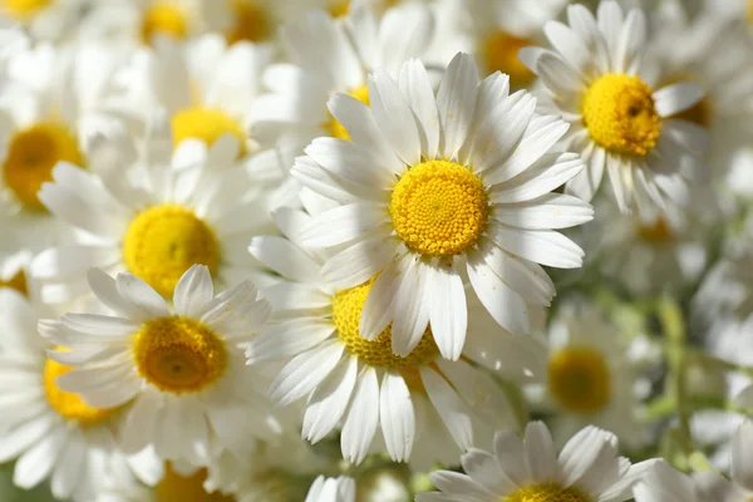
Width-wise, the daisy flower @ (443,202) comes in at 3 centimetres.
The estimated depth of the yellow disc floret @ (380,343) from the camera is 13 centimetres.
Side to side, the width of the yellow disc floret @ (380,343) is about 1 centimetre.
